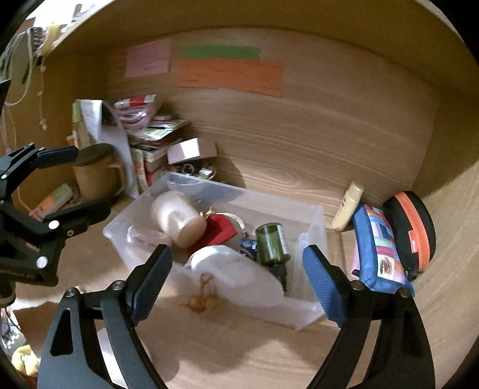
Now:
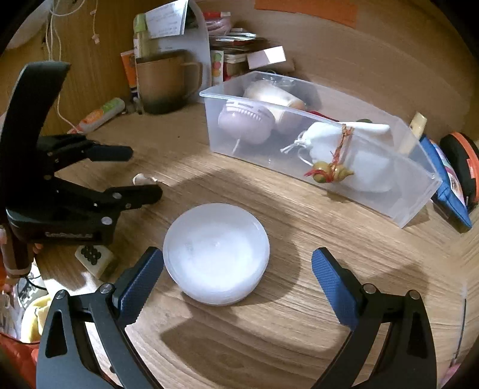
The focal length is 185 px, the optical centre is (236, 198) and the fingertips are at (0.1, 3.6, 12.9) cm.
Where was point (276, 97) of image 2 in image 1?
[173, 217]
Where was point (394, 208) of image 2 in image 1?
[289, 315]
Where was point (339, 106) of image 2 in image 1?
[248, 204]
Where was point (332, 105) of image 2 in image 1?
[241, 206]
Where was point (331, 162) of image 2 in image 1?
[200, 294]
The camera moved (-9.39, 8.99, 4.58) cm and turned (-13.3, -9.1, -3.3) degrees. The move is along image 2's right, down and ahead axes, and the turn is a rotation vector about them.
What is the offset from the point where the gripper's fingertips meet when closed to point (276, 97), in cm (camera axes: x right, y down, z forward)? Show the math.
Same point in image 1: (173, 217)
Lens distortion: too large to triangulate
Depth by eye ≈ 20.0 cm
Right of the camera ≈ 4.9 cm
Down from the camera ≈ -12.5 cm
Offset = (right, down, depth) − fingertips = (4.9, -12.5, 20.0) − (0.1, 3.6, 12.9) = (4.8, -16.1, 7.1) cm
Would the fingertips close on that exact spot? no
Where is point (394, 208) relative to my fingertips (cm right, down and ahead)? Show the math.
Same point in image 1: (289, 315)
Lens distortion: too large to triangulate
Depth by eye ≈ 14.5 cm
Right of the camera ≈ 17.0 cm
Down from the camera ≈ 1.1 cm
Offset = (right, down, depth) − fingertips = (17.0, 1.1, 14.5) − (0.1, 3.6, 12.9) = (16.9, -2.5, 1.6) cm
Would the fingertips close on that exact spot? no
